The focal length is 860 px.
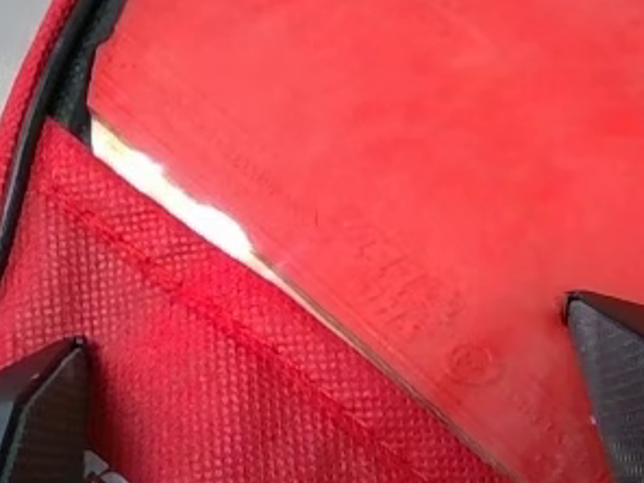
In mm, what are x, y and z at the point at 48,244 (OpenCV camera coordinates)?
(-50, 1, 158)

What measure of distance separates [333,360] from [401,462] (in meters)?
0.02

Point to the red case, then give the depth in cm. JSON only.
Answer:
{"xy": [194, 429], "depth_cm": 14.3}

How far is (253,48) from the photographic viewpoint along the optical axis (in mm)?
170

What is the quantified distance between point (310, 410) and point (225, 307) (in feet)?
0.08

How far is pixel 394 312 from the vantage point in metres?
0.15

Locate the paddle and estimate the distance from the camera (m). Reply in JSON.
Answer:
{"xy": [584, 59], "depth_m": 0.169}

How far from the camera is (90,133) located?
0.17m

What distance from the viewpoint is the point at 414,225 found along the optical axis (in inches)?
6.17

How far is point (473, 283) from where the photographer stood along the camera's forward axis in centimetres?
15.2

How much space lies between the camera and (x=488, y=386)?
145mm

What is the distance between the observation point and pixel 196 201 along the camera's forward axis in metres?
0.16

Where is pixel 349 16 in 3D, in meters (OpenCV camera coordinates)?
(0.005, -0.044, 0.173)

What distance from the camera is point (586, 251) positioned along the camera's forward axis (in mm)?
156

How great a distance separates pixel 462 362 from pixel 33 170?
87 mm

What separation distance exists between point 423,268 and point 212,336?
39 millimetres
